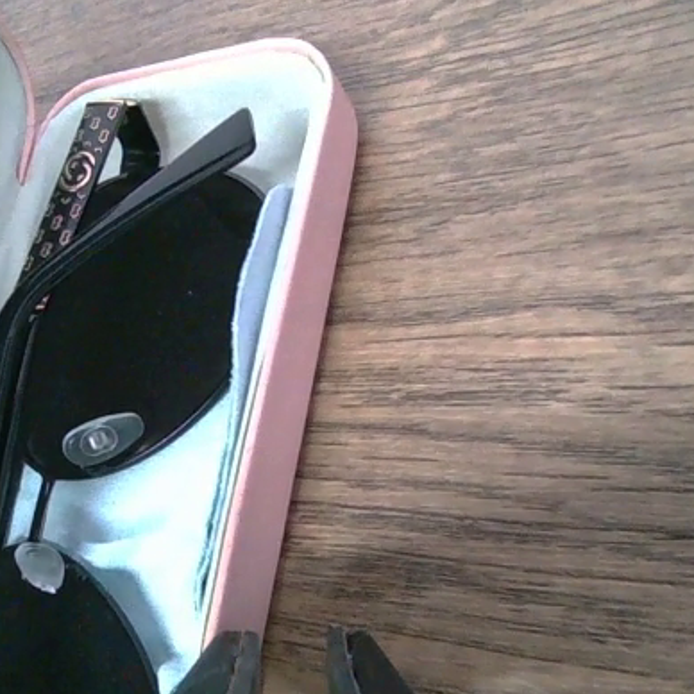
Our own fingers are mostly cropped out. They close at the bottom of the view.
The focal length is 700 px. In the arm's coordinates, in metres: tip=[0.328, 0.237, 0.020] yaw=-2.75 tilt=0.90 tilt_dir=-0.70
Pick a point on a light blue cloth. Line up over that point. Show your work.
Light blue cloth: pixel (169, 550)
Where the gripper would land: (321, 673)
Gap right in the image ≈ -0.024 m
Gap up in the image ≈ 0.018 m
Image right, in the arm's axes = (cos(yaw), sin(yaw)) = (cos(-2.75), sin(-2.75)) = (-0.924, -0.382)
Image up, in the arm's axes = (-sin(yaw), cos(yaw)) = (0.382, -0.924)
Move = gap right × image right + gap up × image up = -0.024 × (-0.924, -0.382) + 0.018 × (0.382, -0.924) = (0.029, -0.007) m
Target = tip + move = (0.328, 0.237) + (0.029, -0.007) = (0.357, 0.230) m
Length of the move = √(0.029² + (-0.007)²) = 0.030 m
Lined up before moving (within 0.02 m)? 0.030 ≥ 0.02, so no
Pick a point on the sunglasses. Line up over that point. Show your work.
Sunglasses: pixel (133, 333)
Where the gripper would land: (321, 673)
Gap right in the image ≈ -0.027 m
Gap up in the image ≈ 0.055 m
Image right, in the arm's axes = (cos(yaw), sin(yaw)) = (cos(-2.75), sin(-2.75)) = (-0.924, -0.382)
Image up, in the arm's axes = (-sin(yaw), cos(yaw)) = (0.382, -0.924)
Move = gap right × image right + gap up × image up = -0.027 × (-0.924, -0.382) + 0.055 × (0.382, -0.924) = (0.046, -0.041) m
Target = tip + move = (0.328, 0.237) + (0.046, -0.041) = (0.374, 0.196) m
Length of the move = √(0.046² + (-0.041)²) = 0.062 m
Lined up before moving (within 0.02 m)? 0.062 ≥ 0.02, so no
